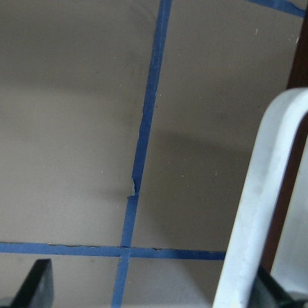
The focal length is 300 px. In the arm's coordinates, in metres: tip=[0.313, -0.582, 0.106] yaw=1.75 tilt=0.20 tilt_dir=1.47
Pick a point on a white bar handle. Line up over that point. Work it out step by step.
White bar handle: at (262, 193)
Spot straight below the gripper: (108, 202)
Offset right in the picture: about 0.048 m
Offset up in the picture: about 0.044 m
Picture right, in the arm's axes = (cos(yaw), sin(yaw)) = (cos(1.75), sin(1.75)) = (-0.178, 0.984)
Picture up, in the arm's axes = (-sin(yaw), cos(yaw)) = (-0.984, -0.178)
Move = offset right * picture right + offset up * picture up = 0.048 * (-0.178, 0.984) + 0.044 * (-0.984, -0.178) = (-0.052, 0.039) m
New position = tip + move = (0.313, -0.582) + (-0.052, 0.039) = (0.261, -0.543) m
Distance to move = sqrt((-0.052)^2 + 0.039^2) = 0.065 m
Lined up to begin with (within 0.02 m)? 0.065 >= 0.02, so no
